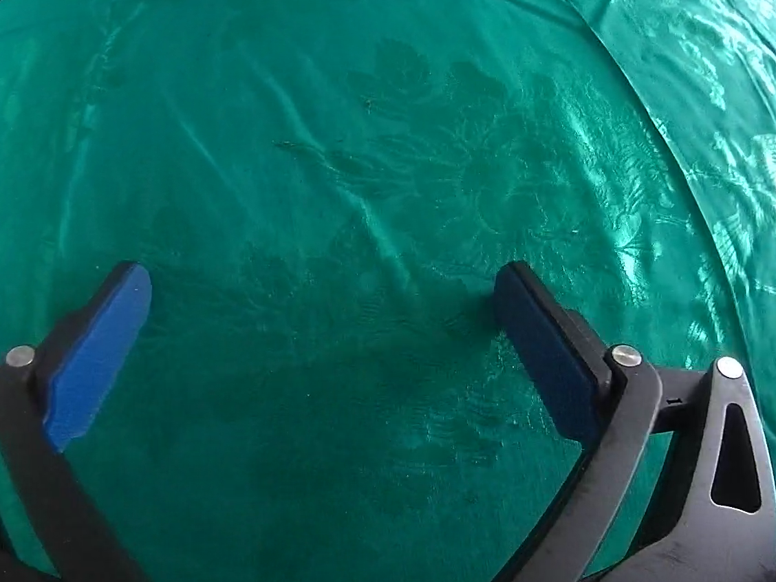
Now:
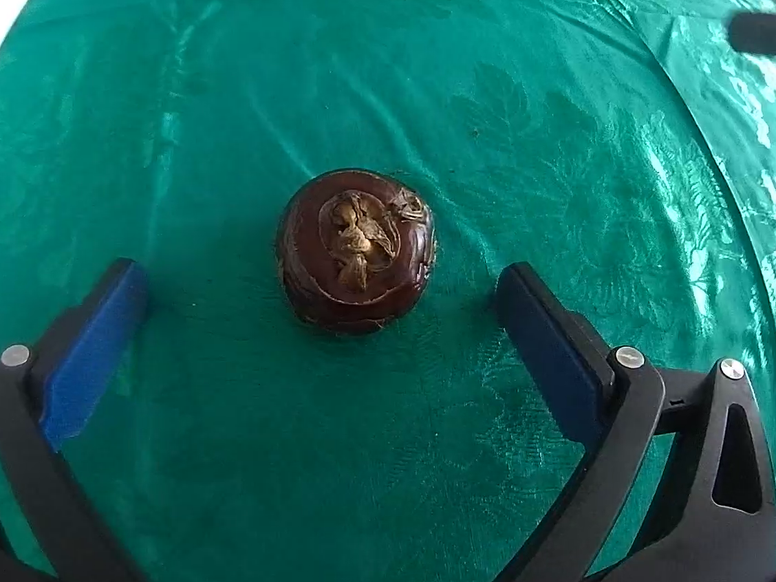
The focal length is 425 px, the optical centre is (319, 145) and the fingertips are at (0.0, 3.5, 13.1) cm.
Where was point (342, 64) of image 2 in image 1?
[247, 50]
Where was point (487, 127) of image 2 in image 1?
[382, 98]
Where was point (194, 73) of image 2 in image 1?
[116, 68]
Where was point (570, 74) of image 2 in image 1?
[482, 43]
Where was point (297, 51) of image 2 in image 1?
[208, 41]
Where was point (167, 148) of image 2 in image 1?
[87, 135]
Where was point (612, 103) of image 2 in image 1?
[529, 69]
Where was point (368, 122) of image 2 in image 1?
[263, 101]
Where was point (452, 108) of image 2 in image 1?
[348, 82]
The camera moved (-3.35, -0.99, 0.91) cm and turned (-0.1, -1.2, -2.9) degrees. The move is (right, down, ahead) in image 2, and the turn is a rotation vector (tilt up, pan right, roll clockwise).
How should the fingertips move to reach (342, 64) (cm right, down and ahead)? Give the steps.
Match in image 1: (247, 50)
Lens distortion: small
Corrected for the turn = (247, 50) rotated by (0.1, 1.2, 2.9) degrees = (261, 46)
Disparity in x = 261 - 342 = -81 px
Pixels from centre = 261 - 319 = -58 px
Depth = (focal length × move right - pixels from centre × move ahead) / disparity = (425 × (-3.35) - (-58) × 0.91) / (-81) = (-1423.75 - (-52.78)) / (-81) = -1370.97 / (-81) = 16.9 cm
Right of the camera = (x - centre x) × depth / focal length = (342 - 319) × 16.9 / 425 = 0.9 cm
Down from the camera = (y - centre y) × depth / focal length = (64 - 145) × 16.9 / 425 = -3.2 cm
From the fingertips = (right, down, depth) - fingertips = (0.9, -3.2, 16.9) - (0.0, 3.5, 13.1) = (0.9, -6.7, 3.8) cm
Would the fingertips close on that exact spot? no
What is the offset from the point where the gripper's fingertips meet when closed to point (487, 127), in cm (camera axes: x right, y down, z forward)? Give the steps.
Match in image 1: (382, 98)
Lens distortion: too large to triangulate
Depth by eye ≈ 14.6 cm
Right of the camera ≈ 6.1 cm
Down from the camera ≈ -0.7 cm
From the fingertips = (right, down, depth) - fingertips = (6.1, -0.7, 14.6) - (0.0, 3.5, 13.1) = (6.1, -4.2, 1.5) cm
Would the fingertips close on that exact spot? no
